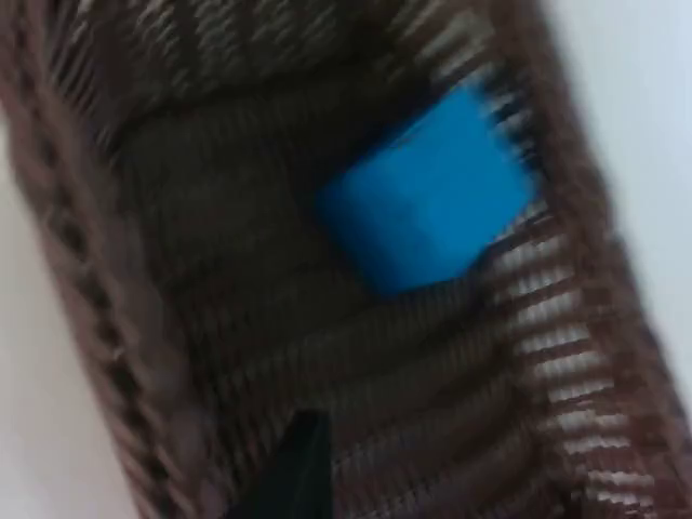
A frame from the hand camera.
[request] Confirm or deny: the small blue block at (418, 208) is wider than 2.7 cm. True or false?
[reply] True.
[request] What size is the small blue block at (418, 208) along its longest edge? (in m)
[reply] 0.073
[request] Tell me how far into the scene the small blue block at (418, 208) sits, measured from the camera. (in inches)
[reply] 8.8
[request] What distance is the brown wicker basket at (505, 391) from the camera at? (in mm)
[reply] 291
